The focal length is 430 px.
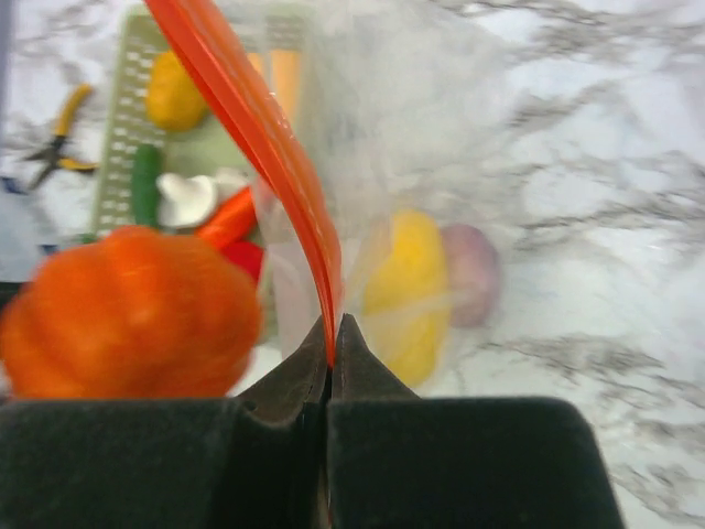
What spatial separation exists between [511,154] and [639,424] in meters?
0.24

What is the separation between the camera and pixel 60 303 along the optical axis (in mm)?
121

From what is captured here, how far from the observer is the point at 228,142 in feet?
1.52

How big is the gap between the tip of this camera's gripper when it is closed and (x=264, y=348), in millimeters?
317

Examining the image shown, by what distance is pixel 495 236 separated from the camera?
1.229ft

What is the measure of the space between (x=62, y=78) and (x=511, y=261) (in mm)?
600

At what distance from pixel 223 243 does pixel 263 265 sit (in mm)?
56

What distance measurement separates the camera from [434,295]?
1.174 feet

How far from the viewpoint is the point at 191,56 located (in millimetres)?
93

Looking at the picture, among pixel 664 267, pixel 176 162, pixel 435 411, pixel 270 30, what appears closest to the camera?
pixel 435 411

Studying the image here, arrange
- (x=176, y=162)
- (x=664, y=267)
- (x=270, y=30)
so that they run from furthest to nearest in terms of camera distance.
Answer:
(x=176, y=162) > (x=270, y=30) > (x=664, y=267)

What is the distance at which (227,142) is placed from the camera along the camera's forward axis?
0.46m

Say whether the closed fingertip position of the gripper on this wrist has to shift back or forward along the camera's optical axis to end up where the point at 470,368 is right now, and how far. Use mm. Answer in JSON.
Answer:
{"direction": "forward", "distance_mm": 231}

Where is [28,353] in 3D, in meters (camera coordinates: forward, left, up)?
(0.121, 0.092, -0.024)

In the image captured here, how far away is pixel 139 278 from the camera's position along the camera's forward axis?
127 mm

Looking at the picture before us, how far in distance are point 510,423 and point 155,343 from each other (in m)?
0.12

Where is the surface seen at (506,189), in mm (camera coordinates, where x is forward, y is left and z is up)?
(372, -130, 67)

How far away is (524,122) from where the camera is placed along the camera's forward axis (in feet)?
1.20

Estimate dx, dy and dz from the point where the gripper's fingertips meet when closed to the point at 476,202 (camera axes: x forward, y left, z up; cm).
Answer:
(23.1, -11.2, 7.6)

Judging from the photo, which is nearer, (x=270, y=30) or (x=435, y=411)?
(x=435, y=411)

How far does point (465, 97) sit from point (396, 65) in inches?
2.94

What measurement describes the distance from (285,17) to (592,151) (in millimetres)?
279

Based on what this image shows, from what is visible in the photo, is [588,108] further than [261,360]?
No

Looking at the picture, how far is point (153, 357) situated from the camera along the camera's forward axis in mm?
125

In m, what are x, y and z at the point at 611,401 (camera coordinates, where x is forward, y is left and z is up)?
(0.342, -0.205, -0.108)

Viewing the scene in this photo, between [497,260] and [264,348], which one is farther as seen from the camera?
[264,348]

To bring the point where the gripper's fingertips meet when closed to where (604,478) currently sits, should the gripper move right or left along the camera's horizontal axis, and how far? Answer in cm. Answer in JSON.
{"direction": "right", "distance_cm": 2.4}
